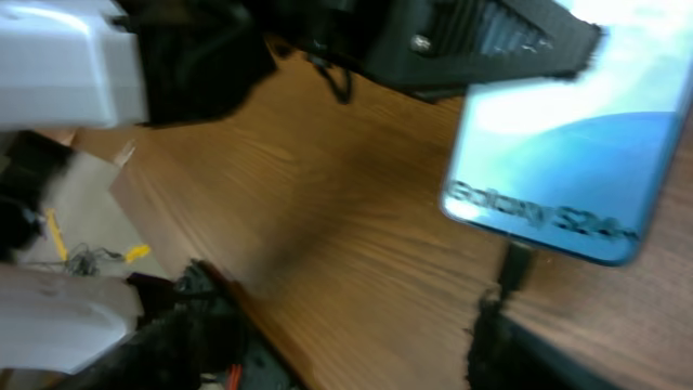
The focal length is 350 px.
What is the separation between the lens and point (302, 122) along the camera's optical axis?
1.722ft

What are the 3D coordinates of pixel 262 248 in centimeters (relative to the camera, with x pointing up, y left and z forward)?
(-7.5, 10.9, 47.8)

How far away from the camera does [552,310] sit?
0.289m

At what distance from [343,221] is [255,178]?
0.184m

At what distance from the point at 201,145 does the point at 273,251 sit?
294 millimetres

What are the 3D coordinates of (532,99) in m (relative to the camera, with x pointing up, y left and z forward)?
(0.038, -0.076, 0.139)

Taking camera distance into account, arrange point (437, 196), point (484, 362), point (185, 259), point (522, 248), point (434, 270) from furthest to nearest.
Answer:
1. point (185, 259)
2. point (437, 196)
3. point (434, 270)
4. point (522, 248)
5. point (484, 362)

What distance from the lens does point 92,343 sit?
269mm

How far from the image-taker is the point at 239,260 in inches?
19.33

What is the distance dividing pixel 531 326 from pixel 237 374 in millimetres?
317

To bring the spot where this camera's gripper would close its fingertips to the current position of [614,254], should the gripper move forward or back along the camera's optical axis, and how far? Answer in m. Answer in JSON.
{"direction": "forward", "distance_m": 0.031}

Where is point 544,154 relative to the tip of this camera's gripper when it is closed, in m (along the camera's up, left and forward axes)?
(0.050, -0.080, 0.044)

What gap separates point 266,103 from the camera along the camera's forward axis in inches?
23.06

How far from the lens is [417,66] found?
0.143 meters

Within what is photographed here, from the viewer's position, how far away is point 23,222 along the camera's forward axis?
129.68 inches

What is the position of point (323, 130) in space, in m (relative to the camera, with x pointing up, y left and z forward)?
(0.089, 0.028, 0.496)

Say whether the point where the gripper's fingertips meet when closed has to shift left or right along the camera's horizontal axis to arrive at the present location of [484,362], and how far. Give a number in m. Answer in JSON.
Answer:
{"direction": "right", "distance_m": 0.036}

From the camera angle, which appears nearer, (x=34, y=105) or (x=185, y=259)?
(x=34, y=105)

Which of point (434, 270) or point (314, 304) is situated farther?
point (314, 304)

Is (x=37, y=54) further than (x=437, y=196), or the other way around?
(x=437, y=196)

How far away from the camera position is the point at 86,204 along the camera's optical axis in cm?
287.5

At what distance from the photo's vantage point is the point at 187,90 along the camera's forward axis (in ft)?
0.624

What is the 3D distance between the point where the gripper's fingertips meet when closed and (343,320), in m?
0.304

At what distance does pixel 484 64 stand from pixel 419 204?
25.8 centimetres

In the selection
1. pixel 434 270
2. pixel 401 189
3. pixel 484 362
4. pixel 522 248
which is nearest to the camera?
pixel 484 362

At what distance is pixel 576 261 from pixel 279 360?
1.026ft

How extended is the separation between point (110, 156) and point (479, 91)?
84.4cm
